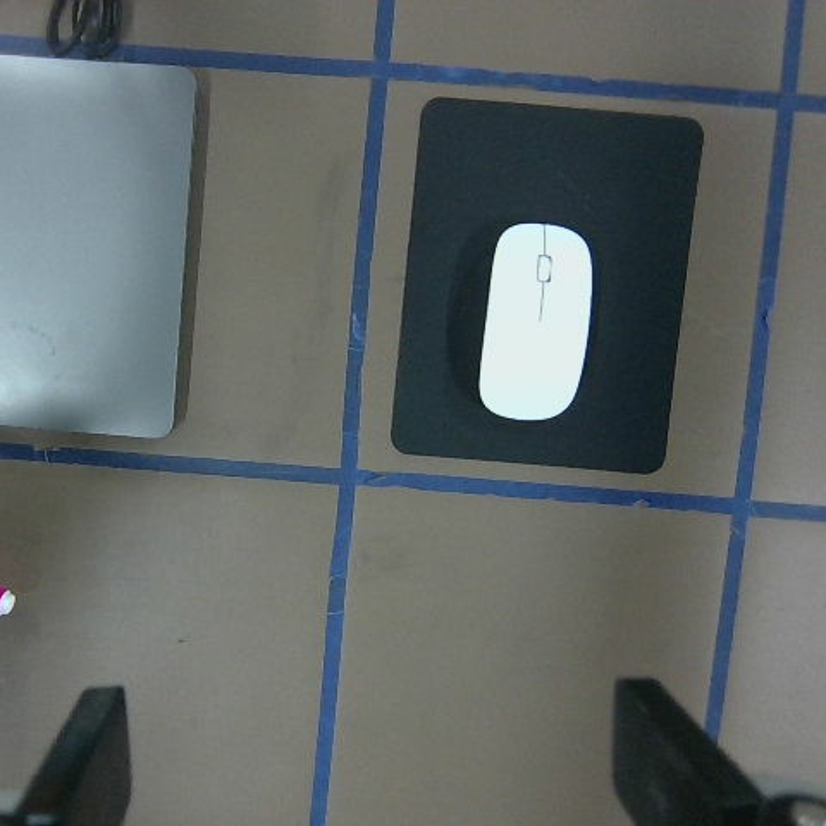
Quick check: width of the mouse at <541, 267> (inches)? 2.3
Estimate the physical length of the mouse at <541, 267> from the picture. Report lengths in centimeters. 11.3
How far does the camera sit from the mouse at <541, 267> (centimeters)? 45.1
